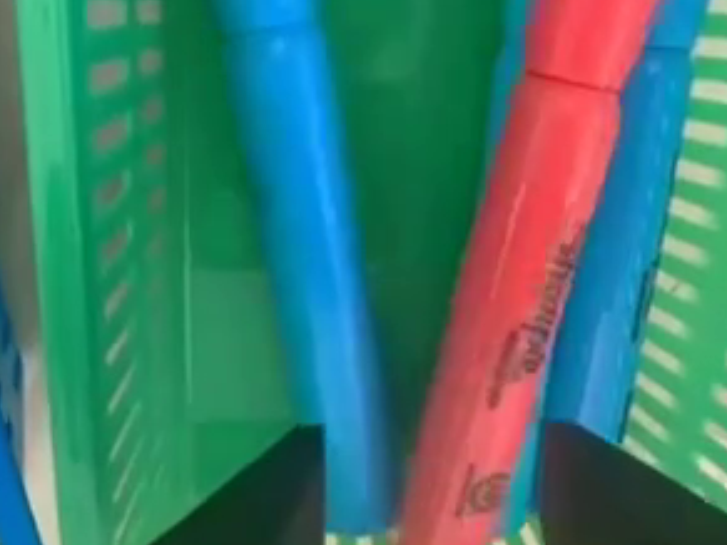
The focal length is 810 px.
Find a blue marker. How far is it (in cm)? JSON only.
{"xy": [280, 165], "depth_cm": 12.1}
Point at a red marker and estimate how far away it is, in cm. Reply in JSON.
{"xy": [529, 240], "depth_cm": 11.9}
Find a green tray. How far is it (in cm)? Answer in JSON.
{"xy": [103, 240], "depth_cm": 9.5}
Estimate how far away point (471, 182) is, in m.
0.150
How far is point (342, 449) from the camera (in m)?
0.137
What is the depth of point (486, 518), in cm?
13.5
